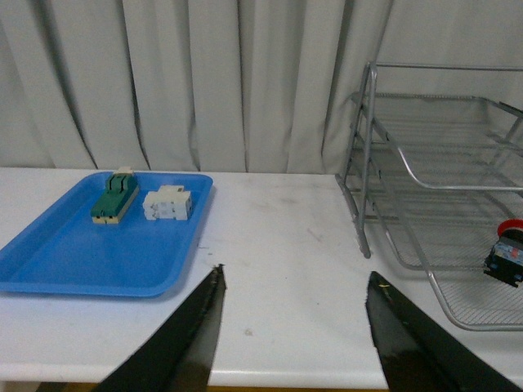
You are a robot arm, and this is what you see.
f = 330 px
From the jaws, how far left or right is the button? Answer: 244 mm to the right
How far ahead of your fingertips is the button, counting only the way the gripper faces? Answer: ~182 mm
